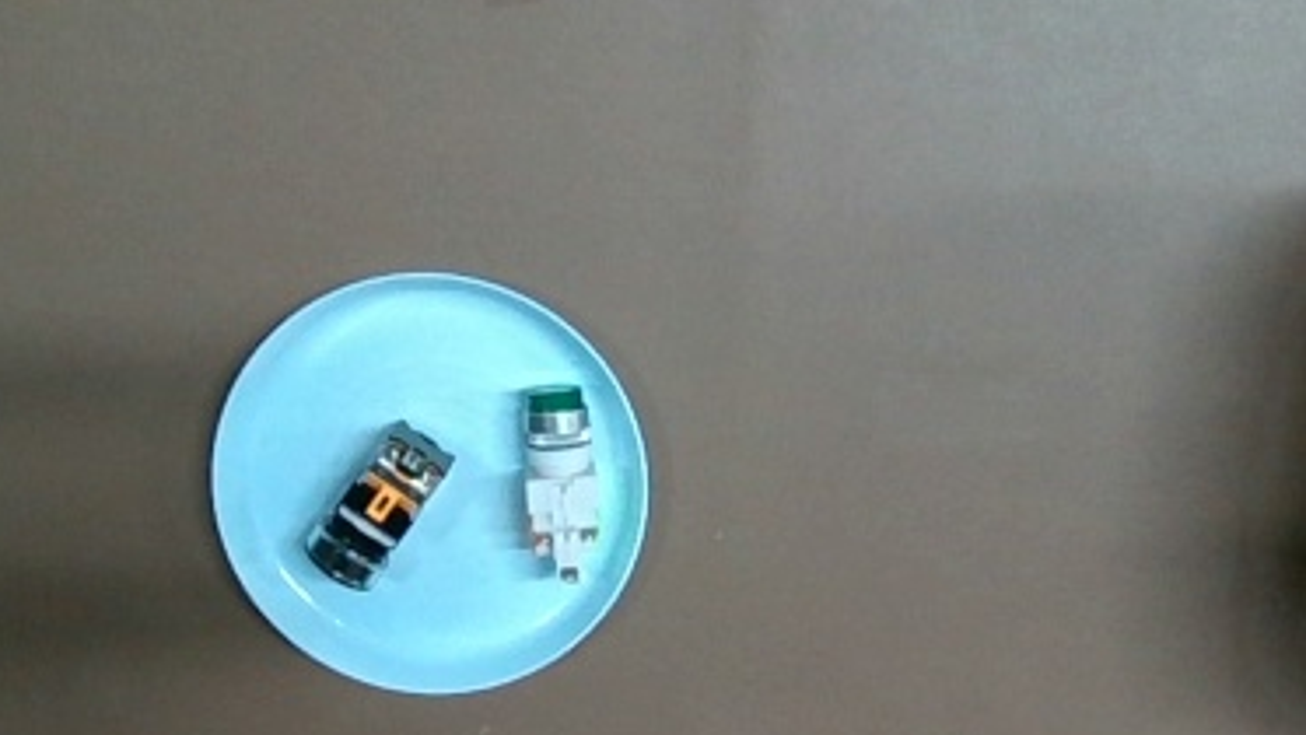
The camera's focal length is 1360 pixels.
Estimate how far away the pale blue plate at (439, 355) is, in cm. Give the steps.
True size ≈ 18.7 cm
Edge pixels: (215, 483), (649, 483)
Size in pixels = 649 - 215 = 434 px
Distance = focal length * true size / size in pixels = 1360 * 18.7 / 434 = 58.6 cm
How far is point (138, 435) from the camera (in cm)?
59.0
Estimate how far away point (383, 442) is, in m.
0.571
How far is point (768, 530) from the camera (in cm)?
60.3
